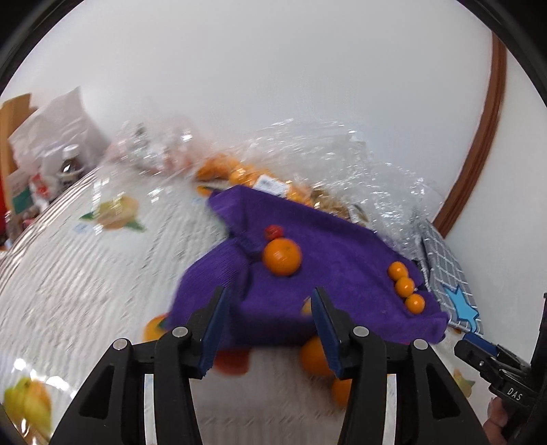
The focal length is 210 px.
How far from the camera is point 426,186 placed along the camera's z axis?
1.748 feet

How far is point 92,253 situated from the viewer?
0.150m

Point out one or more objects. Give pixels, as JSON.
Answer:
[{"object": "tablecloth", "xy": [85, 274]}]

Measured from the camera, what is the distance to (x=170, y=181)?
28.6 cm

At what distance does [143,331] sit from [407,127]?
0.662 m

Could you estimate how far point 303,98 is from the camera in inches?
14.96

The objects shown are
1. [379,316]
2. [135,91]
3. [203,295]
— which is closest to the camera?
[203,295]

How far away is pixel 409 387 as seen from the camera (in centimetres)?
4.7

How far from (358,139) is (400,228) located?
0.237m

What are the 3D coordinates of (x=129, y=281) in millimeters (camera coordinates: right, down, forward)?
(-122, 38, 151)

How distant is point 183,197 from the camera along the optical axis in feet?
0.938

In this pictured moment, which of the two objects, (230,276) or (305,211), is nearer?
(230,276)

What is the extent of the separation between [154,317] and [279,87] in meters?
0.455

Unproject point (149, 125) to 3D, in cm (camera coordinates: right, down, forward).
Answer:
(-18.7, -17.4, 25.3)

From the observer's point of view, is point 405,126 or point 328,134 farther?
point 405,126

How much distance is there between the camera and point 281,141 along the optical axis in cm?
38.6

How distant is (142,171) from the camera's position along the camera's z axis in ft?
0.757

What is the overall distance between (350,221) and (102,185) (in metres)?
0.380
